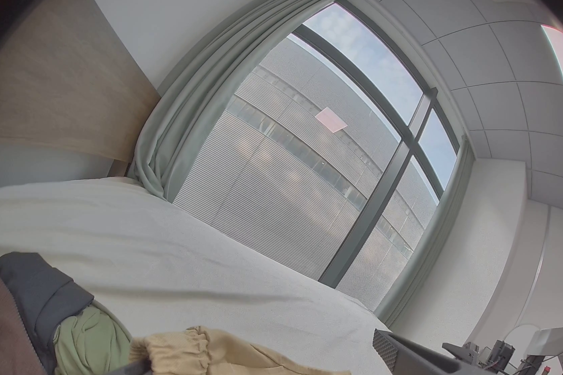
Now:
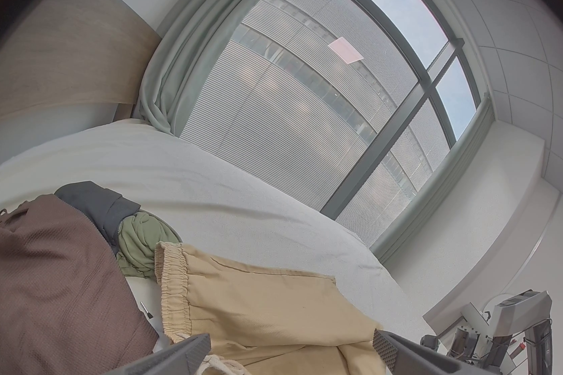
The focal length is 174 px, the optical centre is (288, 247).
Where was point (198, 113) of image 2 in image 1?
[192, 180]
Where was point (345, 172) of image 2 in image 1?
[341, 237]
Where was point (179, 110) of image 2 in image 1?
[173, 175]
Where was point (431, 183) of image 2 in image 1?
[426, 236]
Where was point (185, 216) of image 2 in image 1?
[155, 310]
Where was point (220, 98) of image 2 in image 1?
[215, 166]
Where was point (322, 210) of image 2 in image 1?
[321, 278]
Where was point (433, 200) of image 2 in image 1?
[431, 253]
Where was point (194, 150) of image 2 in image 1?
[185, 219]
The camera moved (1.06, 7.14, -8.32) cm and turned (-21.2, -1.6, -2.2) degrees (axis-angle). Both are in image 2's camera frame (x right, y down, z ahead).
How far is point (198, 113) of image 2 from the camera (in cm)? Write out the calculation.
In image 1: (192, 180)
Lens distortion: too large to triangulate
Depth by eye ~ 82.6 cm
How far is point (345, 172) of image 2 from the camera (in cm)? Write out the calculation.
In image 1: (341, 237)
Lens distortion: too large to triangulate
Depth by eye ~ 139.9 cm
